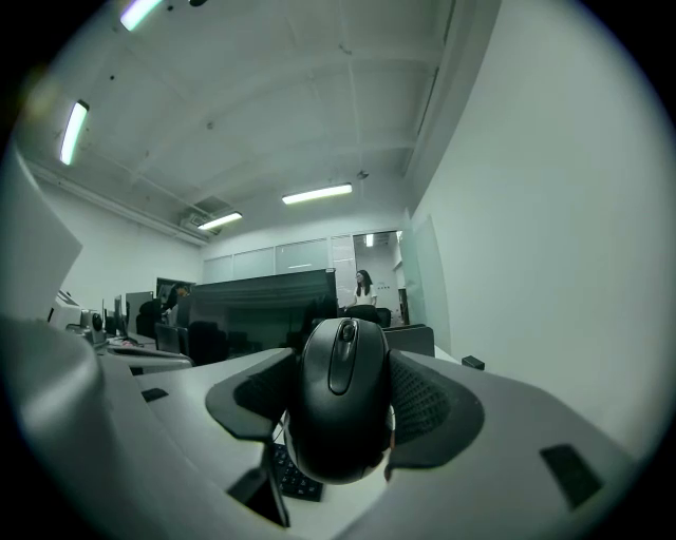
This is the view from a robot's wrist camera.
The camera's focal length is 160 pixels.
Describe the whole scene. This is a wide, round-edged view of an office with white walls, desks, screens and long lights on the ceiling. In front, a gripper with dark fingers is around a black computer mouse. A person with long dark hair and a light top is in the background near a doorway.
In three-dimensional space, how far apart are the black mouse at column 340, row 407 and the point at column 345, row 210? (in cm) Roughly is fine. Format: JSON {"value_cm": 373}
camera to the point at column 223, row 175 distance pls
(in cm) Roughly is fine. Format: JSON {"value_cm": 275}
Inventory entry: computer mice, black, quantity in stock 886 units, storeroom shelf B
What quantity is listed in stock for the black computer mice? 886 units
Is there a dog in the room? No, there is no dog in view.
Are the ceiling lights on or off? They are on.
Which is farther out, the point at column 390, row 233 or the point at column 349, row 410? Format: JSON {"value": "point at column 390, row 233"}
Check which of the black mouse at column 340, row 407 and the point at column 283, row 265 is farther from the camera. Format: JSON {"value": "point at column 283, row 265"}
